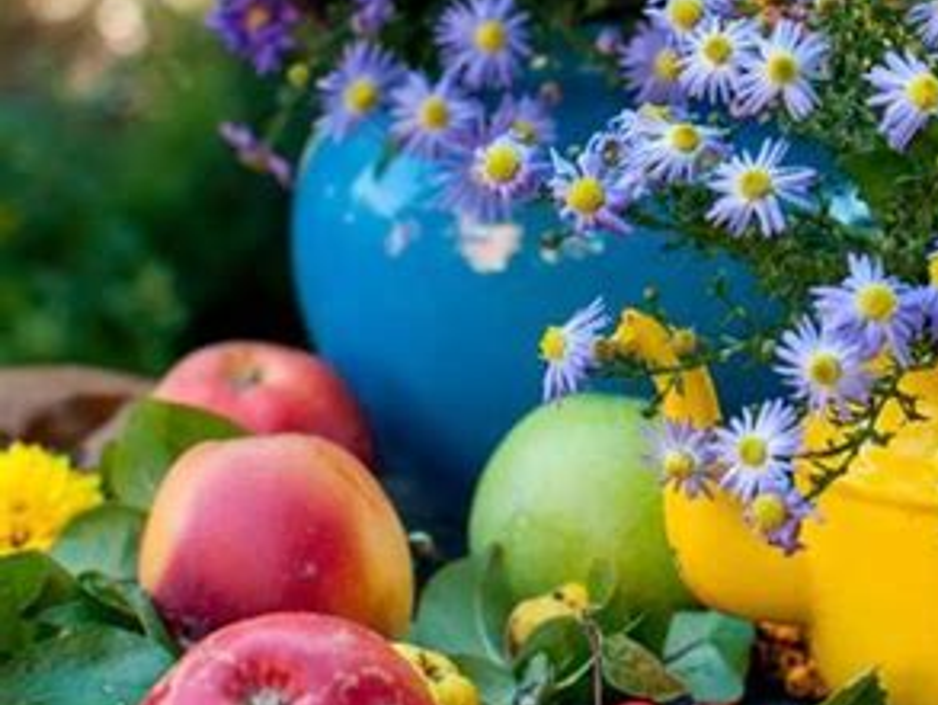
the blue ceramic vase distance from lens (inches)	44.7
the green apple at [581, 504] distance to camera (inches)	41.4
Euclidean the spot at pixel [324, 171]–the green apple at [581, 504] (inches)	7.1
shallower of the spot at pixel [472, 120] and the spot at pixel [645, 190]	spot at pixel [645, 190]
